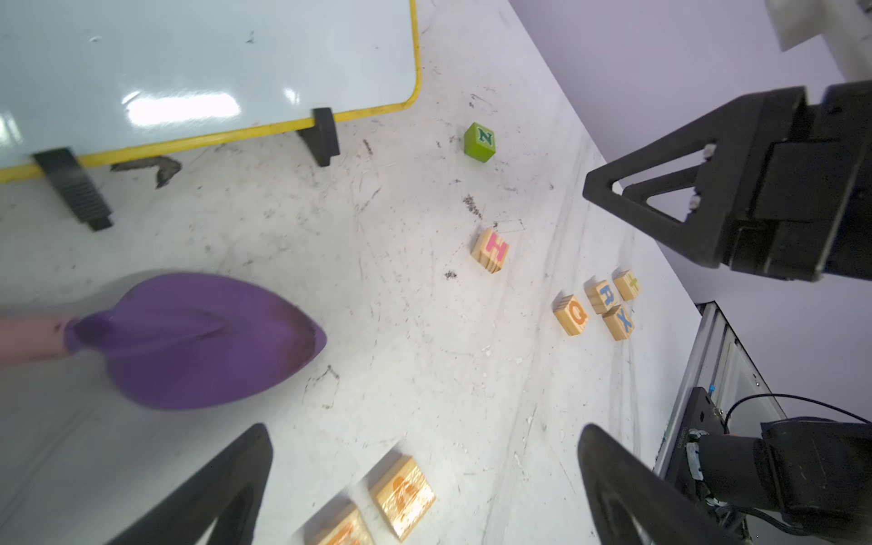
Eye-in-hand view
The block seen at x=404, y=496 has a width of three centimetres.
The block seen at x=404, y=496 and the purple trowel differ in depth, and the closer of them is the purple trowel.
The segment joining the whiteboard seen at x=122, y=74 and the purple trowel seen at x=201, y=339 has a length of thirteen centimetres.
